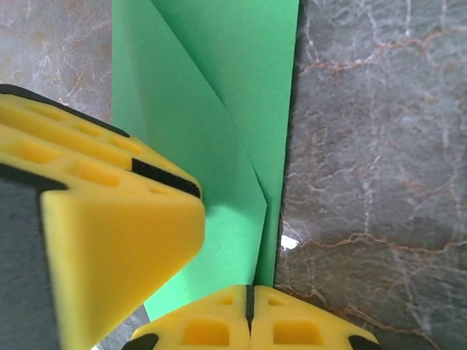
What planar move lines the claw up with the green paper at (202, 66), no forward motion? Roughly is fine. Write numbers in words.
two centimetres left, six centimetres up
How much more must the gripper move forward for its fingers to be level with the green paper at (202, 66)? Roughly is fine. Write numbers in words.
three centimetres
